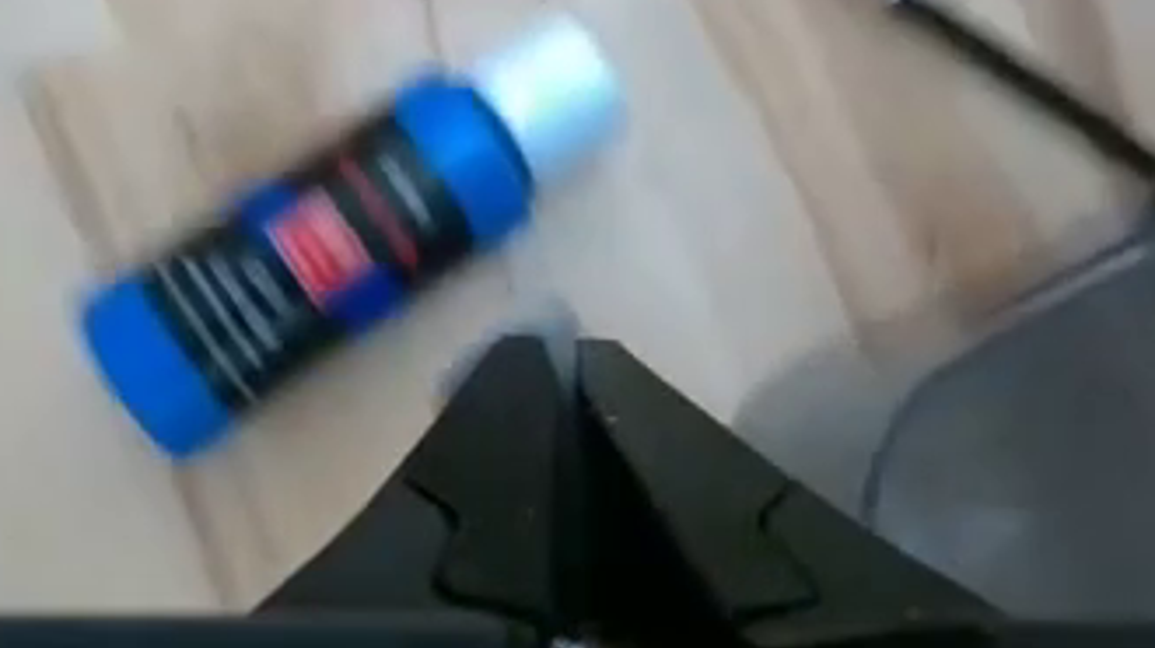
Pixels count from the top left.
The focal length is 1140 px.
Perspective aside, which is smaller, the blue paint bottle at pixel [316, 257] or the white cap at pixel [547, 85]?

The white cap

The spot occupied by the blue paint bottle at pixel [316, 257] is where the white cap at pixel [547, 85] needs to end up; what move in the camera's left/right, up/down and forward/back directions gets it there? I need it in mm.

39 mm left / 29 mm down / 13 mm back

